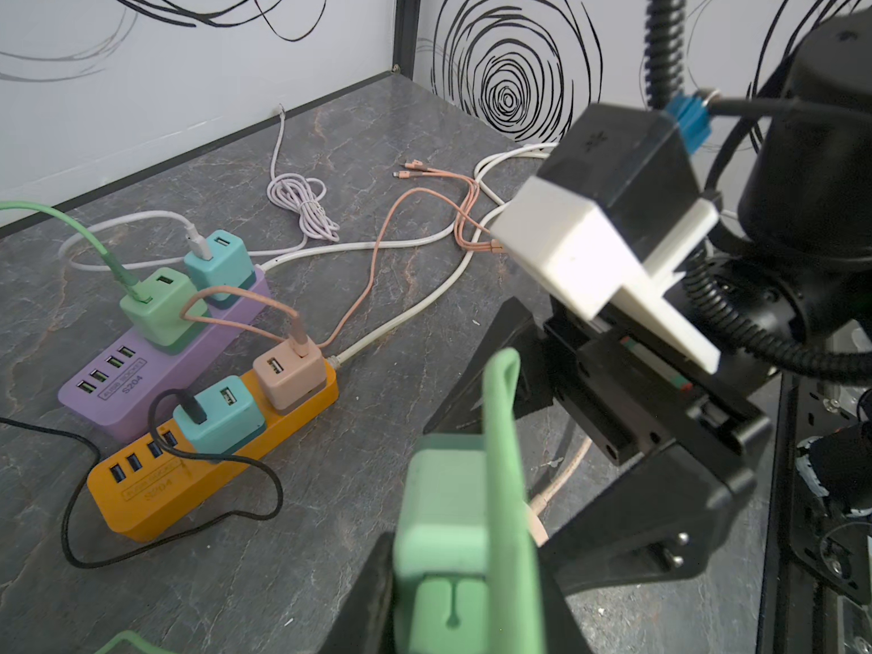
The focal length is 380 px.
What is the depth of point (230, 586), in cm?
24.7
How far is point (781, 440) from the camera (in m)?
0.398
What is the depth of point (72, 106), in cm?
37.9
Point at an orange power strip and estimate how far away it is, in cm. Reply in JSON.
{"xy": [169, 484], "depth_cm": 24.4}
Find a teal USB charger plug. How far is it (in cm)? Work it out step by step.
Position in the image: (233, 423)
Edge pixels: (203, 391), (238, 449)
Apparent size = √((238 − 203)² + (449 − 391)²) = 68 px
Real size ≈ 4.5 cm
Distance = focal length × real size / apparent size = 380 × 4.5 / 68 = 25.1 cm
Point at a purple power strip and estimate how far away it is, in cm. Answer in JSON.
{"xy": [113, 402], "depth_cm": 26.3}
